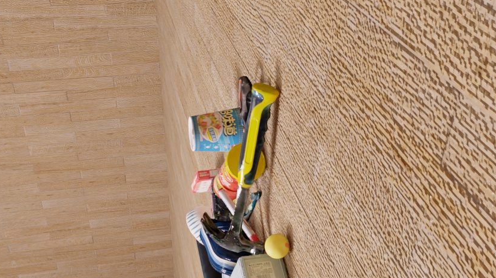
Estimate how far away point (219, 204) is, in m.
1.32
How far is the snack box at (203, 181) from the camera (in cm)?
144.1
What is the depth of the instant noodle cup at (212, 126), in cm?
111.9
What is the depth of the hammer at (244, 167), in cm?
93.5
